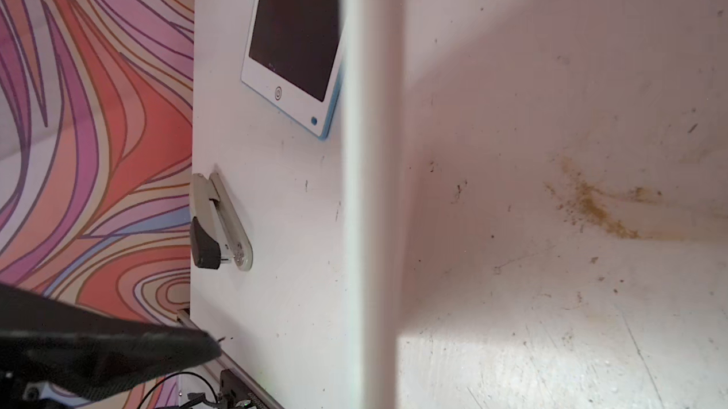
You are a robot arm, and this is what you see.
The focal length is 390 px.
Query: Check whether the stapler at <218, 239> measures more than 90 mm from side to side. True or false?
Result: False.
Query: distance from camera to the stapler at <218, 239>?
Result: 480 mm.
